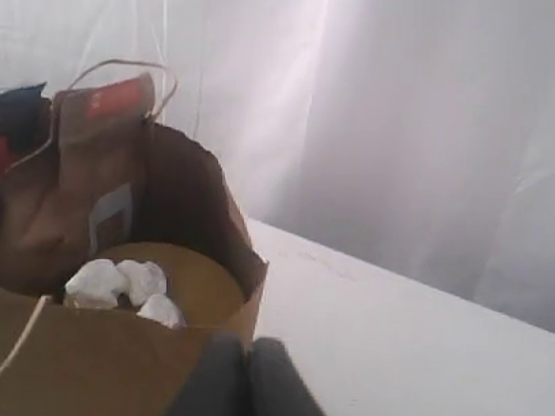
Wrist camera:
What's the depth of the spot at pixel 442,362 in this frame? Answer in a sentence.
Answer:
From where the picture was taken, the spot at pixel 442,362 is about 0.652 metres away.
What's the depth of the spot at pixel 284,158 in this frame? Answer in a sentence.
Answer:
From where the picture was taken, the spot at pixel 284,158 is about 0.844 metres away.
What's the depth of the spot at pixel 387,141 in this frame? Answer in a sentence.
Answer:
From where the picture was taken, the spot at pixel 387,141 is about 0.770 metres away.
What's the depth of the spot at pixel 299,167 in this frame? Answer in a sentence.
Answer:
From where the picture was taken, the spot at pixel 299,167 is about 0.838 metres away.
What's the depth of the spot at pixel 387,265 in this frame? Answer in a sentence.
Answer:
From where the picture was taken, the spot at pixel 387,265 is about 0.860 metres away.
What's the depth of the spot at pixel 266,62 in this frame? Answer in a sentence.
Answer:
From where the picture was taken, the spot at pixel 266,62 is about 0.793 metres away.
